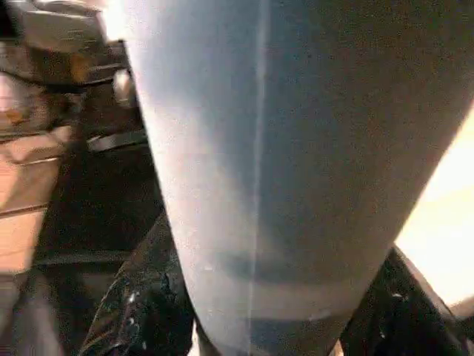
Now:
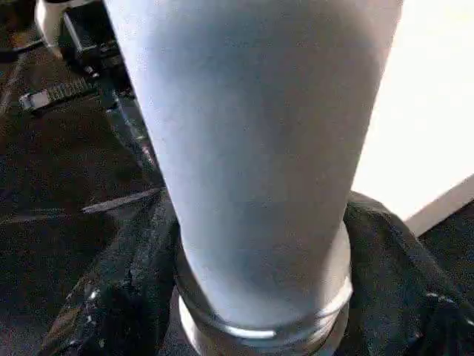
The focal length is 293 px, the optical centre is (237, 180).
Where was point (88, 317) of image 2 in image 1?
on the gripper
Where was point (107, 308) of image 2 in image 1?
on the gripper
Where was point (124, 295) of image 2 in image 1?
on the gripper
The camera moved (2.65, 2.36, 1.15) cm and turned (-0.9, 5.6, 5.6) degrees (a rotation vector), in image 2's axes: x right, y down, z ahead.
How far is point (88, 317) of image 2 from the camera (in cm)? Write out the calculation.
Match in image 1: it moves with the camera, so can't triangulate
Estimated depth ≈ 5.7 cm
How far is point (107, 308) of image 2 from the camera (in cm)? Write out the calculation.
Match in image 1: it moves with the camera, so can't triangulate
Estimated depth ≈ 5.9 cm
